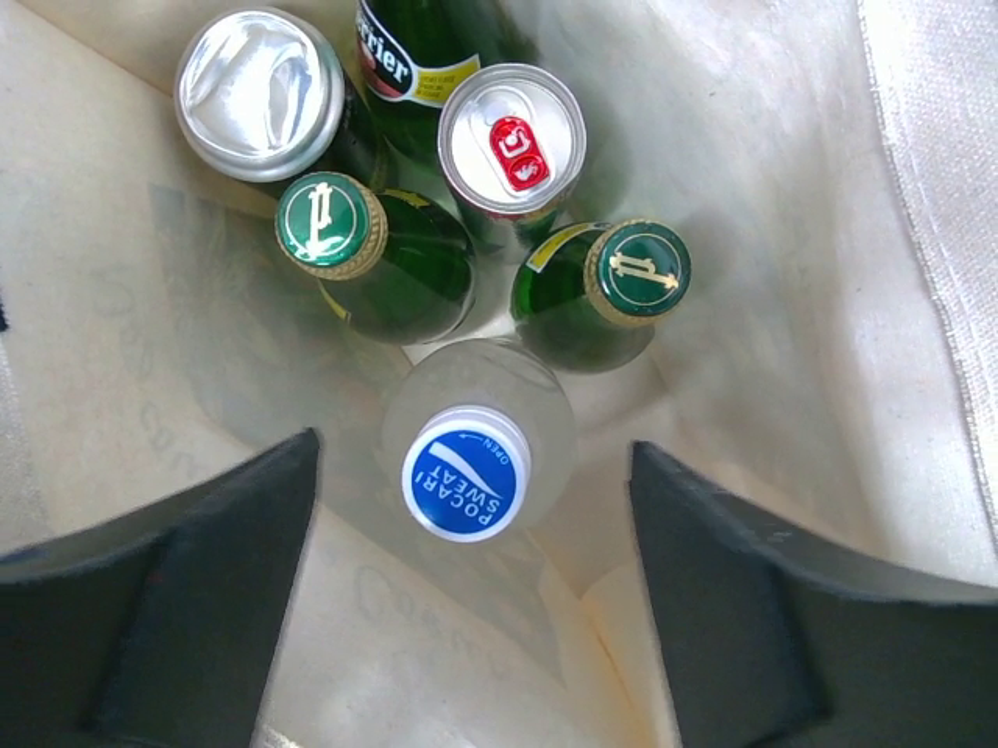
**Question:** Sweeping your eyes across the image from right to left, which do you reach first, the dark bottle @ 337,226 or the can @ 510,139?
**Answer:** the can

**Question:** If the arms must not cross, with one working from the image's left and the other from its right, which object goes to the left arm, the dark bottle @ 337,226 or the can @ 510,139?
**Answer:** the dark bottle

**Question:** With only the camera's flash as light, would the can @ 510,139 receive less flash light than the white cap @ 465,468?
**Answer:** yes

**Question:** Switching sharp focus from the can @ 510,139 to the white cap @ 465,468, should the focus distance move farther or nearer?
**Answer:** nearer

